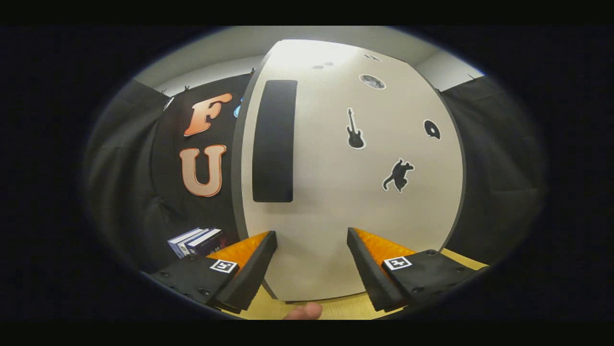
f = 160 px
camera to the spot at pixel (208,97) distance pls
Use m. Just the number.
0.685
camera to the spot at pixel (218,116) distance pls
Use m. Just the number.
0.685
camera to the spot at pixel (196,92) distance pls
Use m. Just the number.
0.681
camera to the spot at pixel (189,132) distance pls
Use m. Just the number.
0.673
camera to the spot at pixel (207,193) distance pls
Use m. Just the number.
0.695
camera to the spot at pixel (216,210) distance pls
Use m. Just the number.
0.701
